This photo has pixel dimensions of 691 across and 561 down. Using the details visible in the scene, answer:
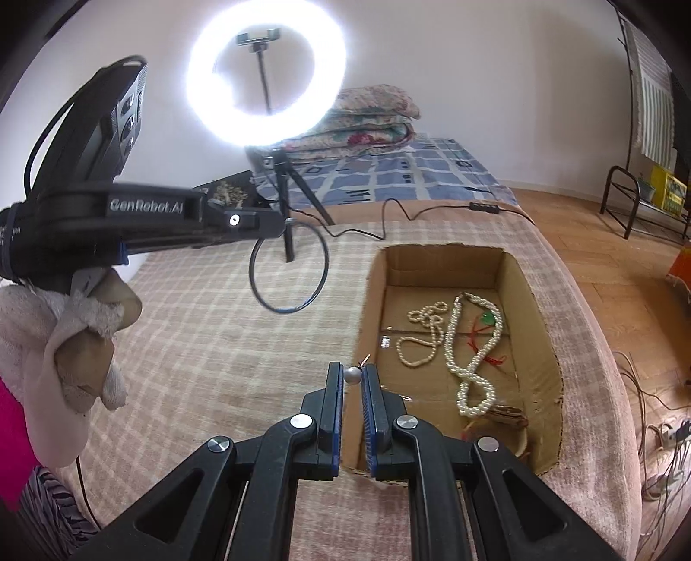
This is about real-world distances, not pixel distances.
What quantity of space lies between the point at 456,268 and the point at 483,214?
26.3 cm

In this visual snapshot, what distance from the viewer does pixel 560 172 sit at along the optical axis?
1215 mm

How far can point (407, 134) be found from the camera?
957mm

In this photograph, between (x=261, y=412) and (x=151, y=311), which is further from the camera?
(x=151, y=311)

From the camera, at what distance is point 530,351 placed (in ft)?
0.702

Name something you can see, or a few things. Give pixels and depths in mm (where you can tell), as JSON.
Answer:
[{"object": "ring light", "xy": [267, 74]}, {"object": "green pendant", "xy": [488, 319], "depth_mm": 280}, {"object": "dark thin hoop", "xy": [288, 266]}, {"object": "box", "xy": [527, 296], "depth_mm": 234}, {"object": "small silver bead", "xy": [352, 376], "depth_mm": 120}, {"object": "blanket", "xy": [216, 345], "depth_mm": 332}]

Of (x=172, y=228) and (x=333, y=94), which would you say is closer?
(x=172, y=228)

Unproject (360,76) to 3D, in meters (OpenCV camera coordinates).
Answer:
(0.073, -1.270, 1.117)

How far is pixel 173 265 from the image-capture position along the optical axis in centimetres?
53.6

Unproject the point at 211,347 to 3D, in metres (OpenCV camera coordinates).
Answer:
(-0.188, 0.067, 0.330)

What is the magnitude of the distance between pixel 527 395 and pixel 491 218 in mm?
392

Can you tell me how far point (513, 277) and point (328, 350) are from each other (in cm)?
23.6

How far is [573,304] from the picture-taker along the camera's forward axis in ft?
0.862

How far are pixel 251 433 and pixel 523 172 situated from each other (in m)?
1.916

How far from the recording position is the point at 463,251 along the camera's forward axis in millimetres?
303

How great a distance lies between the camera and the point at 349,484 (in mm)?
189

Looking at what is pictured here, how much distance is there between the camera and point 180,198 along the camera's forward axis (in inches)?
3.28

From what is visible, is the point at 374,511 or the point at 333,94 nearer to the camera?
the point at 374,511
